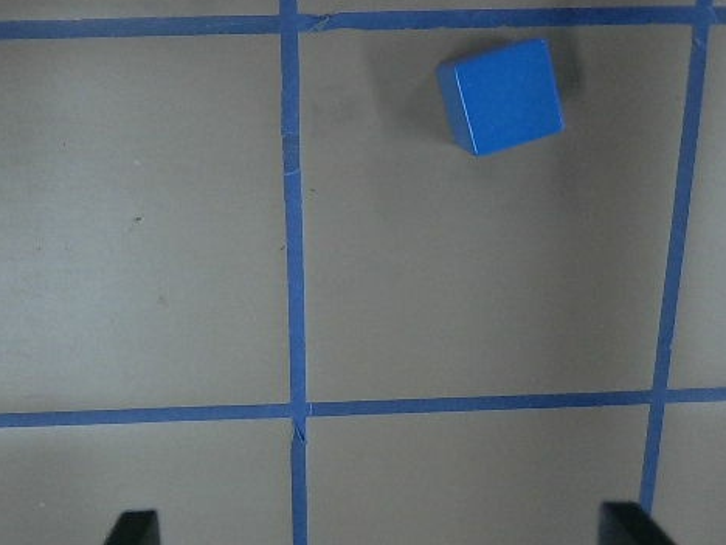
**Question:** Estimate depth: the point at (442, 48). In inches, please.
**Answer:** 16

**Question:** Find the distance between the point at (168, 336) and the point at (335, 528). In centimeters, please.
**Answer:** 18

